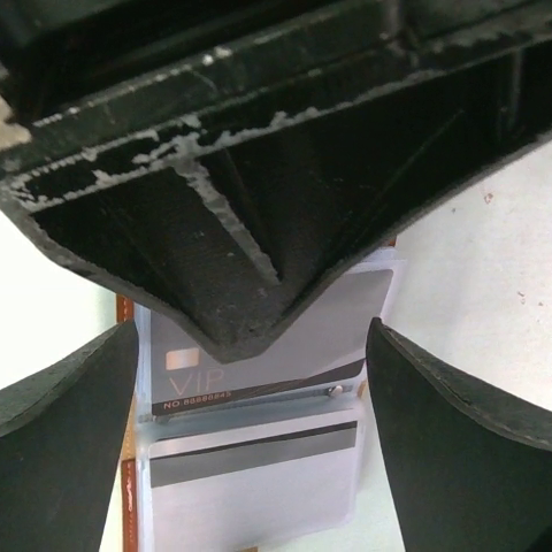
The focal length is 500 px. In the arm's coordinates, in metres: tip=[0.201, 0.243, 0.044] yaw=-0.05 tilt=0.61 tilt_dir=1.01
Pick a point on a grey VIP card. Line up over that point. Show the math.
Grey VIP card: pixel (314, 357)
Spot straight below the gripper: (220, 291)
Error right in the picture ~ 0.033 m
Error up in the picture ~ -0.026 m
Picture right, in the arm's axes = (cos(yaw), sin(yaw)) = (cos(-0.05), sin(-0.05)) = (0.999, -0.050)
Picture up, in the arm's axes = (-sin(yaw), cos(yaw)) = (0.050, 0.999)
Move = error right * picture right + error up * picture up = 0.033 * (0.999, -0.050) + (-0.026) * (0.050, 0.999) = (0.032, -0.028) m
Target = tip + move = (0.201, 0.243) + (0.032, -0.028) = (0.233, 0.215) m
Distance to move = sqrt(0.032**2 + (-0.028)**2) = 0.043 m
Lined up to begin with (within 0.02 m)? 0.043 >= 0.02, so no
